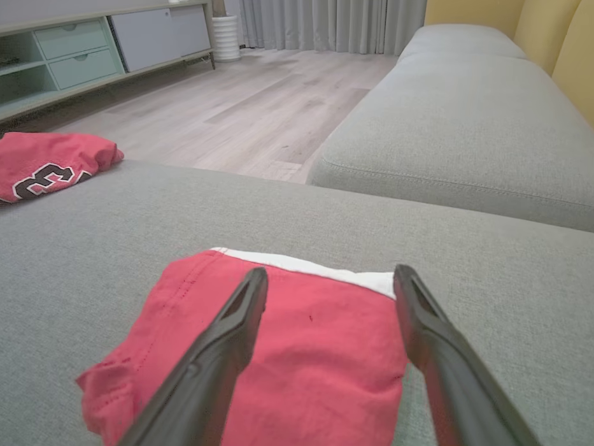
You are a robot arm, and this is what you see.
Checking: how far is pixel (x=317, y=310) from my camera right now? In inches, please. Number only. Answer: 7.6
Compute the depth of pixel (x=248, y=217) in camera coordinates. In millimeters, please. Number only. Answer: 357
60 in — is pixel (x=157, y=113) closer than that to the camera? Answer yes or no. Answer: No.
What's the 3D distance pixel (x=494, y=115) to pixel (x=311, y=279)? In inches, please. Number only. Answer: 24.6
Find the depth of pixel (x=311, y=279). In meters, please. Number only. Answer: 0.212
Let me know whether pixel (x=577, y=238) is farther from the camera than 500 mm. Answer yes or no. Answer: No.
